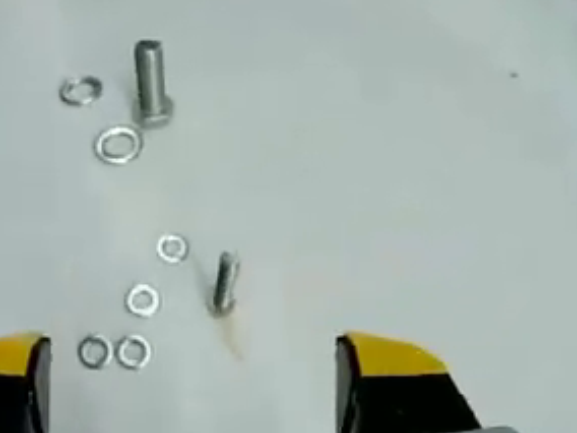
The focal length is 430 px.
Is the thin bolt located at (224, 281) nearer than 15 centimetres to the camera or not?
no

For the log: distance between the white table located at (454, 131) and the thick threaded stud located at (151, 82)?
about 26 centimetres

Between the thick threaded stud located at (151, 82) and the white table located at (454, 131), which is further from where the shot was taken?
the white table

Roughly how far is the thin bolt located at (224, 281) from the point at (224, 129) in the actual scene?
about 15 centimetres

